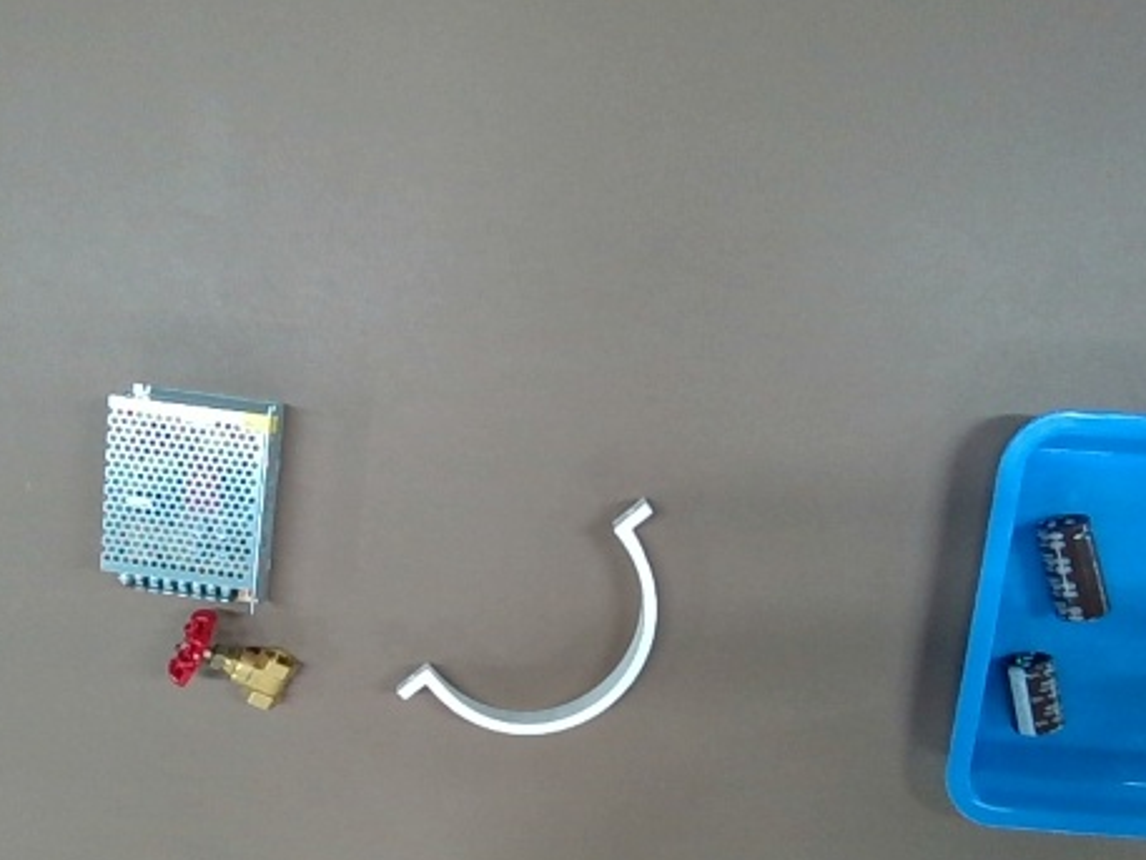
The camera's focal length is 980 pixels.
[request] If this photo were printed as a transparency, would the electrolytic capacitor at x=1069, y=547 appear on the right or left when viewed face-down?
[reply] left
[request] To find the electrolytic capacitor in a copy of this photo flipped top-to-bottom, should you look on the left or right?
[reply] right
